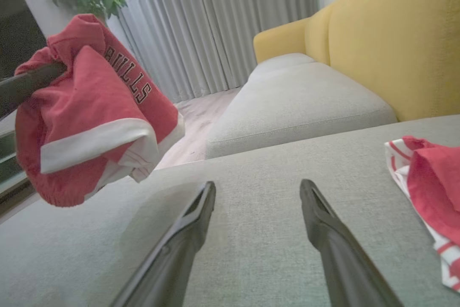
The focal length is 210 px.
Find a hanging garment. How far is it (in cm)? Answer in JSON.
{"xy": [97, 111], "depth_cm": 17.6}
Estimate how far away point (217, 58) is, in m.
3.299
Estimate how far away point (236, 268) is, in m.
0.185
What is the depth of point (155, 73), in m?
3.479
